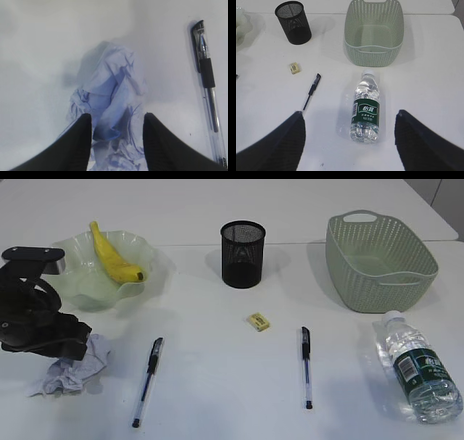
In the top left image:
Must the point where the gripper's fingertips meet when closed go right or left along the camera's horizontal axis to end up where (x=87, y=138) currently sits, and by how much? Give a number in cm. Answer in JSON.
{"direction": "left", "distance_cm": 1.8}

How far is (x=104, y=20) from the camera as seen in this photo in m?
0.175

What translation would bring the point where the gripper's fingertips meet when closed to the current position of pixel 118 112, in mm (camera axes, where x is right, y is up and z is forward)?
(1, 6, 19)

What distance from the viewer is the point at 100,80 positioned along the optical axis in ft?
0.499

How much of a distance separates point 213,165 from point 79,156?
58mm

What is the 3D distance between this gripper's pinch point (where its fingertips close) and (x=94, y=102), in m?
0.039

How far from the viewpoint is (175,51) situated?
0.182 meters

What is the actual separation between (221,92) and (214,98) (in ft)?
0.034

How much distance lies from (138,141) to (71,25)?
127mm

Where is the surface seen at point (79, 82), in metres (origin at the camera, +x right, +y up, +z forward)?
(-0.035, -0.002, 0.173)

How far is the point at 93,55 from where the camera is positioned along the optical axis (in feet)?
0.571

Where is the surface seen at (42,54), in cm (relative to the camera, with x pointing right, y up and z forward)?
(-6.9, 2.4, 16.9)

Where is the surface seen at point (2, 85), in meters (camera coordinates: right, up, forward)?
(-0.105, -0.006, 0.166)

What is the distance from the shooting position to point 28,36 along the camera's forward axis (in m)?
0.168

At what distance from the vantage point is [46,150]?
0.076 meters

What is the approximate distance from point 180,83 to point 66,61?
0.118 m

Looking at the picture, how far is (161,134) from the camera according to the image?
89 mm

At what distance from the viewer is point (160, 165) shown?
0.268 feet

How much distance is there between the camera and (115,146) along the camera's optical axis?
0.482 ft

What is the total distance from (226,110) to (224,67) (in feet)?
0.148

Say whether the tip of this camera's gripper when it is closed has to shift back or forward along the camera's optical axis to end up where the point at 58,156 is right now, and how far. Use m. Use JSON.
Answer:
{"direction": "back", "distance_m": 0.050}

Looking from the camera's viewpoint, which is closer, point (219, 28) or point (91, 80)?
point (91, 80)

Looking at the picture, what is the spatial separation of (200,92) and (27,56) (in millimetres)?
178

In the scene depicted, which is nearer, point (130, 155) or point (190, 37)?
point (130, 155)

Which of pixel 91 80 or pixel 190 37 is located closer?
pixel 91 80
